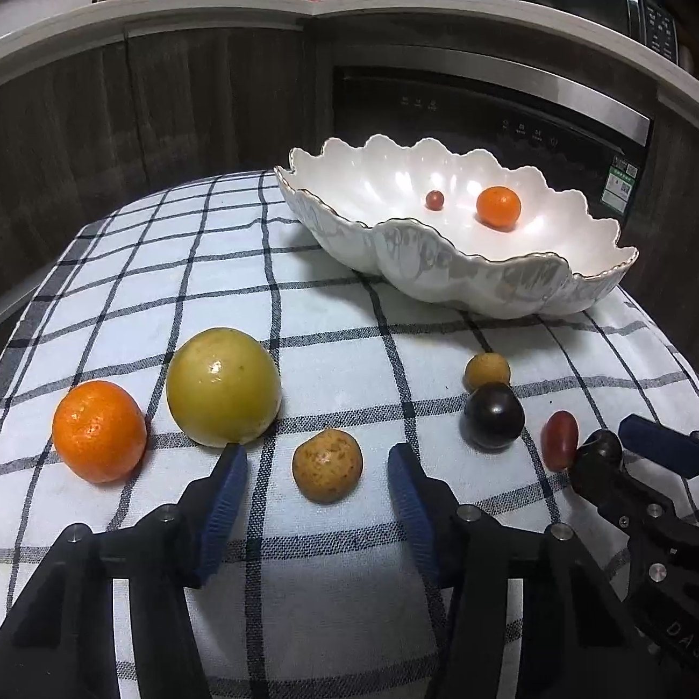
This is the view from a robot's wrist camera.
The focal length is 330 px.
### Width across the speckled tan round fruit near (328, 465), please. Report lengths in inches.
1.0 in

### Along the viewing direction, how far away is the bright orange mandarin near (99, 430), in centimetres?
10.6 cm

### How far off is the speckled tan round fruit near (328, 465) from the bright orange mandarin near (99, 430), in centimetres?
8.8 cm

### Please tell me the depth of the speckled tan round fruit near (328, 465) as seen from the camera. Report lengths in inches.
4.2 in

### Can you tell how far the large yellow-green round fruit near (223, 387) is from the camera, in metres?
0.114 m

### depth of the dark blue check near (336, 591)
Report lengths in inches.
3.7 in

